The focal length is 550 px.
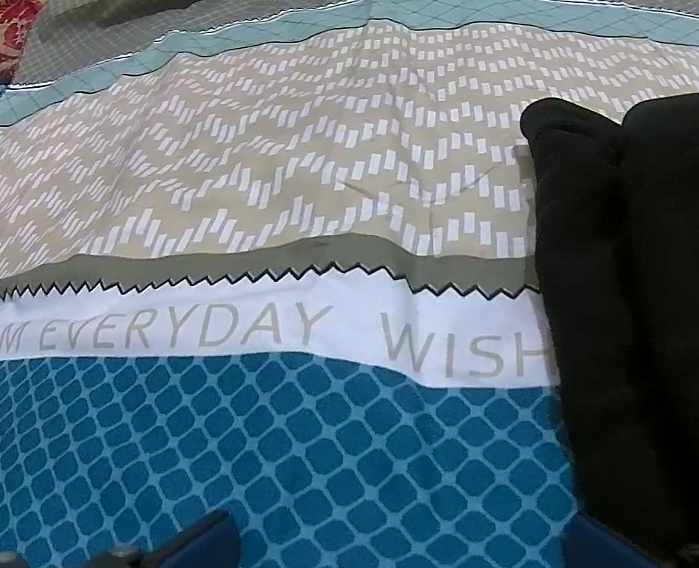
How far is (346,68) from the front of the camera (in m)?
0.36

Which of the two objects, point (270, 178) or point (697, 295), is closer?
point (697, 295)

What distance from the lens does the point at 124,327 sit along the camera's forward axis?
0.22 metres

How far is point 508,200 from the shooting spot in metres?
0.24

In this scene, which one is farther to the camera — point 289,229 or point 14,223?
point 14,223

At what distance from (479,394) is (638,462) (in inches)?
2.35

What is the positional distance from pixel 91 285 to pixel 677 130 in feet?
0.86

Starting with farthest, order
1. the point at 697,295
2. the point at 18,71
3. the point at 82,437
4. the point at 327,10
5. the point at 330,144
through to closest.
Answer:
the point at 18,71 → the point at 327,10 → the point at 330,144 → the point at 82,437 → the point at 697,295

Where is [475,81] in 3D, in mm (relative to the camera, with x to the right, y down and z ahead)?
(75, -131, 325)

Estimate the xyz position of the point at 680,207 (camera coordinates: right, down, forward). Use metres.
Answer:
(0.105, -0.029, 0.154)

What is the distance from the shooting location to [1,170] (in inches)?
16.21

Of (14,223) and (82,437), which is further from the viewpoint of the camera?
(14,223)

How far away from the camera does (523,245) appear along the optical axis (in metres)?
0.22

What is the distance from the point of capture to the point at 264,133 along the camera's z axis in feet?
1.02

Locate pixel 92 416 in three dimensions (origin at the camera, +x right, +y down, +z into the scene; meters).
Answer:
(-0.100, 0.046, 0.191)

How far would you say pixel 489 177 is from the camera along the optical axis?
0.835ft

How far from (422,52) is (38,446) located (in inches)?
13.40

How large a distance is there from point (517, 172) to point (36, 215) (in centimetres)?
30.1

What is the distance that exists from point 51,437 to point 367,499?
129 mm

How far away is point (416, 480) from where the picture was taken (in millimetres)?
154

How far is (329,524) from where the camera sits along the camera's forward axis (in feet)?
0.48

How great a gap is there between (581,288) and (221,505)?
13.6 cm

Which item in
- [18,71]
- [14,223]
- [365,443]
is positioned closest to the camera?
[365,443]
